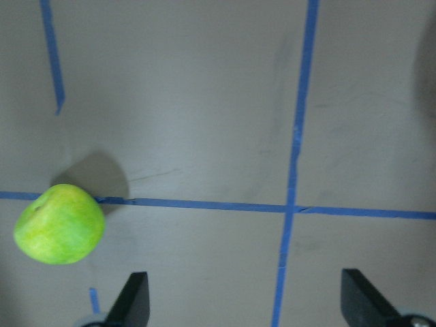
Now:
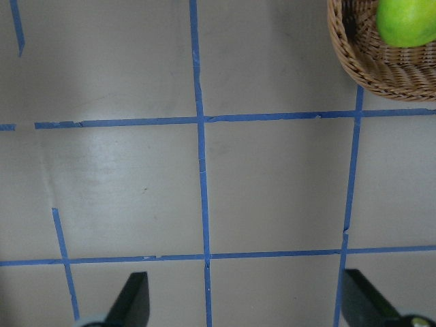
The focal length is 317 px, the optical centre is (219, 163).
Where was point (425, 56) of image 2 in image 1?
out of view
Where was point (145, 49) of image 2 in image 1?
[229, 119]
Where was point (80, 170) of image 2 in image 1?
[127, 252]
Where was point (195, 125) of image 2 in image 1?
[282, 214]
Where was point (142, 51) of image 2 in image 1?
[225, 121]
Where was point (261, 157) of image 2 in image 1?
[360, 257]
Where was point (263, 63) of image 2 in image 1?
[389, 149]
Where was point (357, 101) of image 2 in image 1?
out of view
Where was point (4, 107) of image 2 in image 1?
[36, 175]
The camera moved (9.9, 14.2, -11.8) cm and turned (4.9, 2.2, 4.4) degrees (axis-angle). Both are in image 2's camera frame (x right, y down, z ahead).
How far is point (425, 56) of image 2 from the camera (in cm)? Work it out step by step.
Match in image 1: out of view, so can't triangulate
Depth by eye ≈ 43.8 cm
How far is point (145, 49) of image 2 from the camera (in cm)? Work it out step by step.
Match in image 1: (229, 119)
Lens distortion: small
Without the rotation = (229, 119) rotated by (-4.9, -2.2, -4.4) degrees = (214, 146)
Shift in y = 146 − 49 = 97 px
Pixels from centre = 146 − 163 = -17 px
Depth = (focal length × move down − pixels from centre × move ahead) ÷ shift = (317 × 14.2 − (-17) × (-11.8)) ÷ 97 = (4501.4 − 200.6) ÷ 97 = 4300.8 ÷ 97 = 44.3 cm
